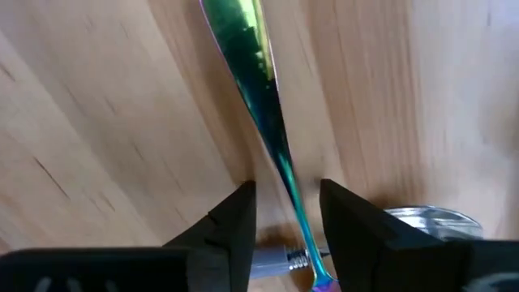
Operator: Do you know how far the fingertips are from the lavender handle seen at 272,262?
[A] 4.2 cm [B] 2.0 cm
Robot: [A]
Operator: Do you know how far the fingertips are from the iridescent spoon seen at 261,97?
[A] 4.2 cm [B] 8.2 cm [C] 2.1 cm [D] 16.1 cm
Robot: [A]
